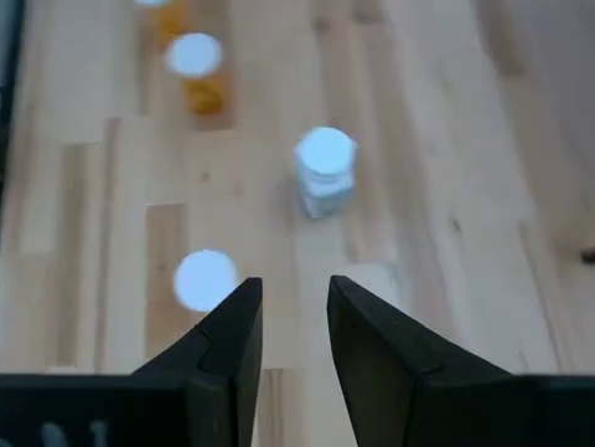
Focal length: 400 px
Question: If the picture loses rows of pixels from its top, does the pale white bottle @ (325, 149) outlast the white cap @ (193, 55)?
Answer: Yes.

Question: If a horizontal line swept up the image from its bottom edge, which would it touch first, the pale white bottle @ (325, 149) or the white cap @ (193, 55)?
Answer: The pale white bottle.

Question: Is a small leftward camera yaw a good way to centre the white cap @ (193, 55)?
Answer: Yes.

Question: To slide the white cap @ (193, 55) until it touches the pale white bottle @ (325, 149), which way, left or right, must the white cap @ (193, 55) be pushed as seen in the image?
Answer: Right.

